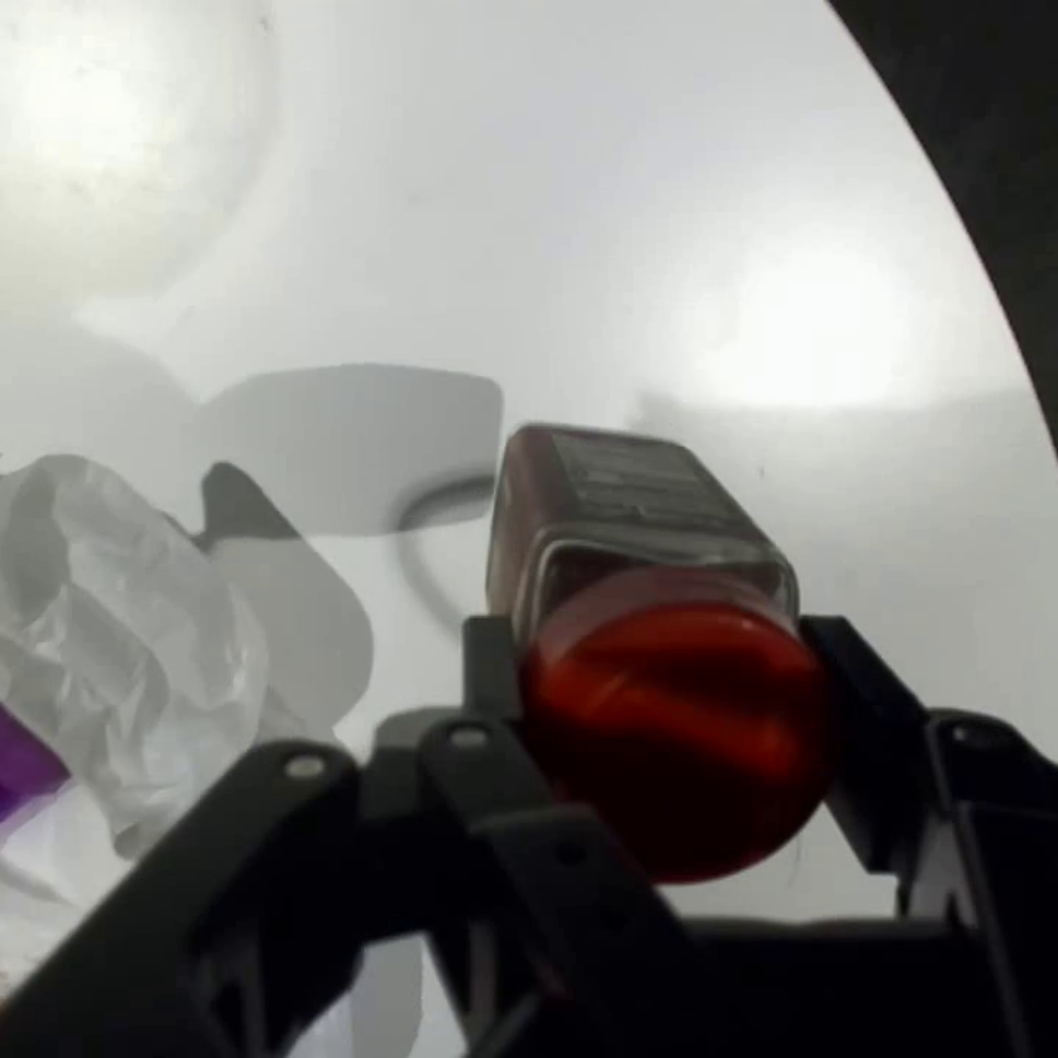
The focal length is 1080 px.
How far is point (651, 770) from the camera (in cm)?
14.3
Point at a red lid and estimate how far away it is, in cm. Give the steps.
Pixel: (676, 692)
Endpoints: (569, 601), (797, 830)
Span in pixels = √((797 - 569)² + (830 - 601)²) = 323 px
Real span ≈ 4.3 cm
Distance from the camera = focal length × real span / span in pixels = 1080 × 4.3 / 323 = 14.4 cm
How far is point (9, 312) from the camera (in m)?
0.314
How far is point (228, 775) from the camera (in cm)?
11.7
